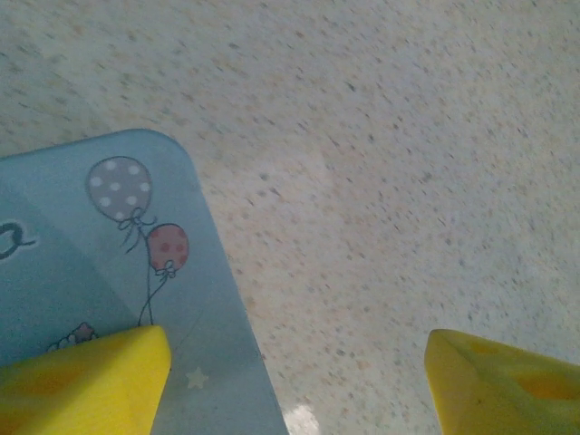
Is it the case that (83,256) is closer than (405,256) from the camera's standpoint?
Yes

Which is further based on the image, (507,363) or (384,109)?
(384,109)

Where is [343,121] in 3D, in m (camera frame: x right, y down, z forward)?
(0.031, -0.055, 0.205)

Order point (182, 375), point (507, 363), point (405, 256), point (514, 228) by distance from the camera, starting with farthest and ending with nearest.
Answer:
point (514, 228) > point (405, 256) > point (182, 375) > point (507, 363)

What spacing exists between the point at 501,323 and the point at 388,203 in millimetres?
123

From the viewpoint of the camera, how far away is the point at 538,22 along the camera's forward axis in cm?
27.6

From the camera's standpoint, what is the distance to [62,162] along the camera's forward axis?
0.275 ft

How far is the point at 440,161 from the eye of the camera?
0.23m

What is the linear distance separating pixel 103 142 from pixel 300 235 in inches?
4.71

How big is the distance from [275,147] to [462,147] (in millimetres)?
135

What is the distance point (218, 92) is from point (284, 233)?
8.0 cm

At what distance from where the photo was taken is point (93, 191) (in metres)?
0.09

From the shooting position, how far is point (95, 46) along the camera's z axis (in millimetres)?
160

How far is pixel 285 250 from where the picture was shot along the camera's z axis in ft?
0.61

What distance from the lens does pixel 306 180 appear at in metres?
0.19

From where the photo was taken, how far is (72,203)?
83 millimetres

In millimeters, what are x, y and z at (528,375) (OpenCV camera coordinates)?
(47, 31, 69)

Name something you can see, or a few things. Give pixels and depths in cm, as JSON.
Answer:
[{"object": "lid", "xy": [91, 263], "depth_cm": 8.4}]
